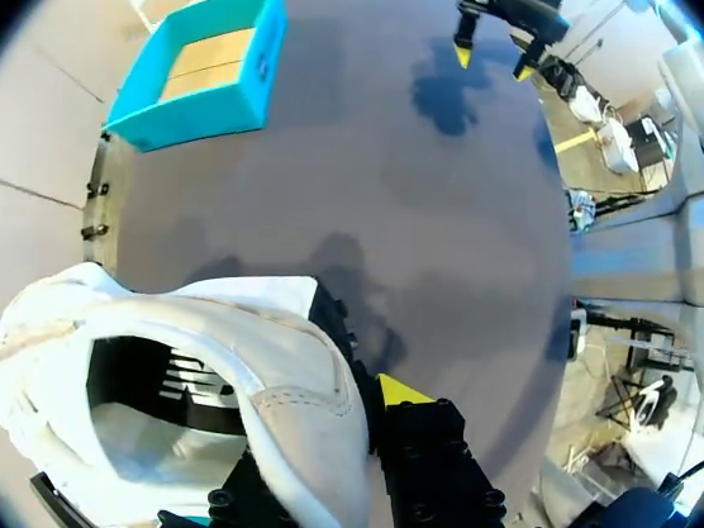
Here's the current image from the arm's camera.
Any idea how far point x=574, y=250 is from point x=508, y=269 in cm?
Close to 56.4 cm.

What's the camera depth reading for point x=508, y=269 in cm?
Depth: 43.5 cm.

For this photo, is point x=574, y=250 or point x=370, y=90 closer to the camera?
Looks like point x=370, y=90.

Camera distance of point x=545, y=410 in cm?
Depth: 41.9 cm.

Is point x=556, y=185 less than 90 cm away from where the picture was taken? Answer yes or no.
Yes.

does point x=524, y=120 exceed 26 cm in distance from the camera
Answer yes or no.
Yes.

